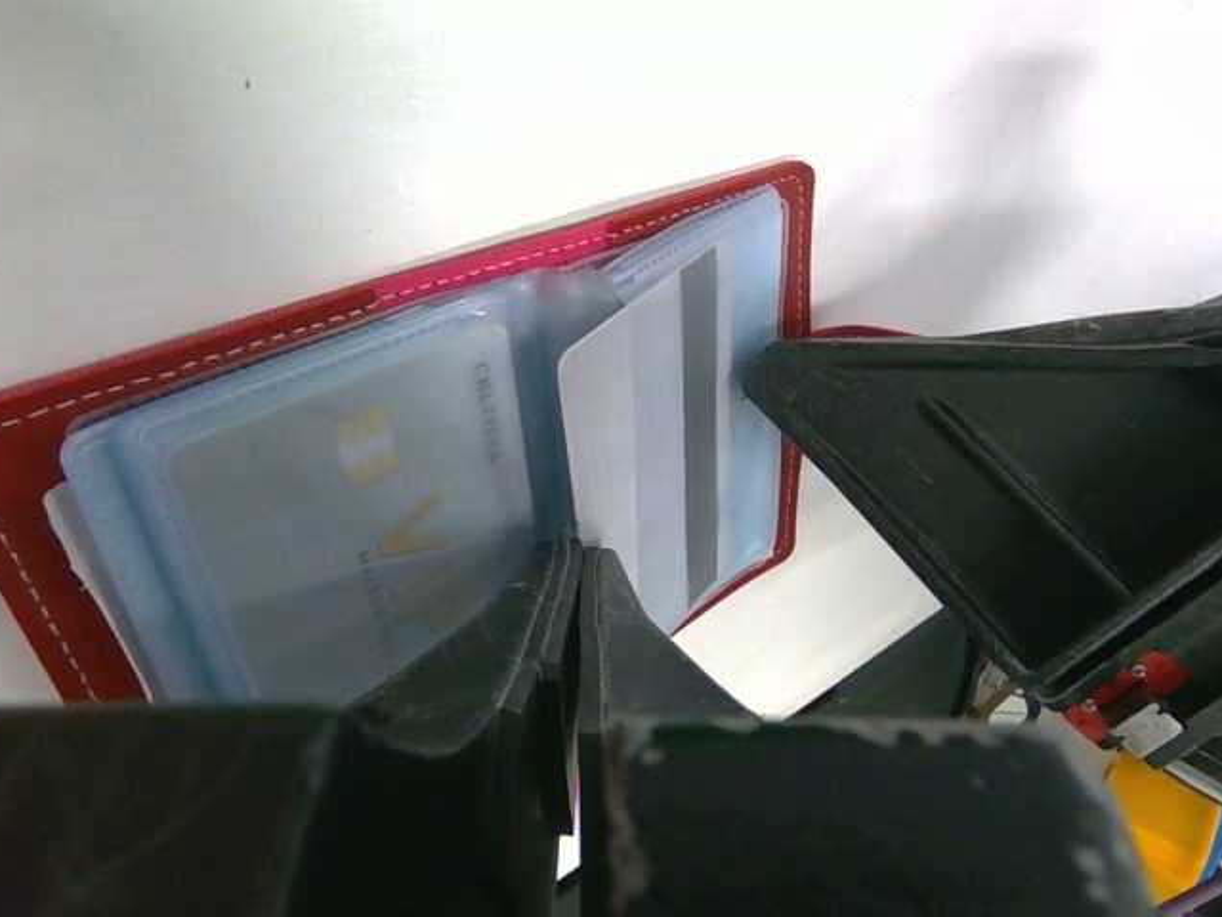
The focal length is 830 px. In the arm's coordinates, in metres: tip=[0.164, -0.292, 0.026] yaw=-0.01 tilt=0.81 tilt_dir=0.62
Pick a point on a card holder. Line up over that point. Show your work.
Card holder: pixel (144, 453)
Where the gripper would land: (544, 534)
Gap right in the image ≈ -0.062 m
Gap up in the image ≈ 0.036 m
Image right, in the arm's axes = (cos(yaw), sin(yaw)) = (cos(-0.01), sin(-0.01)) = (1.000, -0.010)
Image up, in the arm's axes = (-sin(yaw), cos(yaw)) = (0.010, 1.000)
Move = gap right × image right + gap up × image up = -0.062 × (1.000, -0.010) + 0.036 × (0.010, 1.000) = (-0.062, 0.037) m
Target = tip + move = (0.164, -0.292) + (-0.062, 0.037) = (0.102, -0.255) m
Length of the move = √((-0.062)² + 0.037²) = 0.072 m
Already lined up (within 0.02 m)? 0.072 ≥ 0.02, so no
